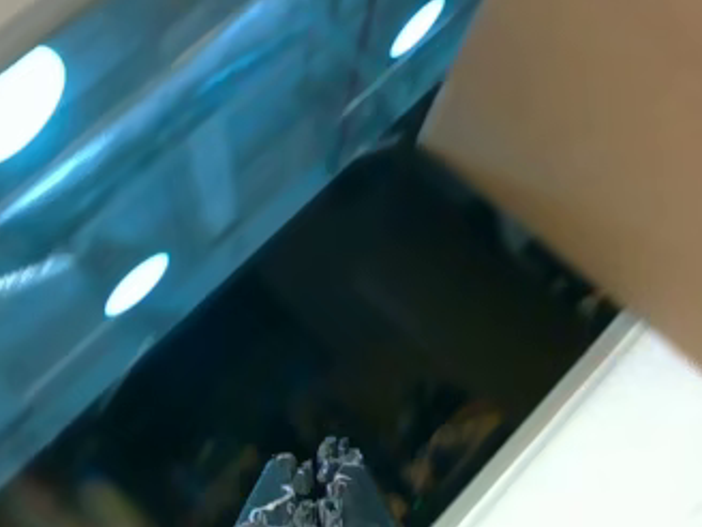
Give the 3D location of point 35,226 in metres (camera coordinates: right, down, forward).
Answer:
(-1.383, -0.164, 2.937)

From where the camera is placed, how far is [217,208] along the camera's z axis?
139.96 inches

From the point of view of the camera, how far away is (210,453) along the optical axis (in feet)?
10.178

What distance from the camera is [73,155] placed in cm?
289.9

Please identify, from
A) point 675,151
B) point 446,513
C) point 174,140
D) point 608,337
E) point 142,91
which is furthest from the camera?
point 174,140

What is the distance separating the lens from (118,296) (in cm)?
336.6

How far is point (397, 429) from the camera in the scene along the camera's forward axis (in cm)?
317.6

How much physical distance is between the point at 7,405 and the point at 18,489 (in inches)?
15.91

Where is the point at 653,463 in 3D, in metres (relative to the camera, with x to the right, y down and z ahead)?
(0.394, 0.262, 0.938)

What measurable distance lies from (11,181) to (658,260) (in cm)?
264.3

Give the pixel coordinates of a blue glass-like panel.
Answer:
(9, 198)

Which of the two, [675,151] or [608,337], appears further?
[608,337]

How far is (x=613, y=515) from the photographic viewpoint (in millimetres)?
914

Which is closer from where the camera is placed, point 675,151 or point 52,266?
point 675,151

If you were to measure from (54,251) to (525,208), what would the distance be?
261.9 cm

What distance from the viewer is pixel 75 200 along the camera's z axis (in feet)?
9.869

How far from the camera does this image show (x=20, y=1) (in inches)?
40.92

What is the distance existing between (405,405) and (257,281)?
0.896 m
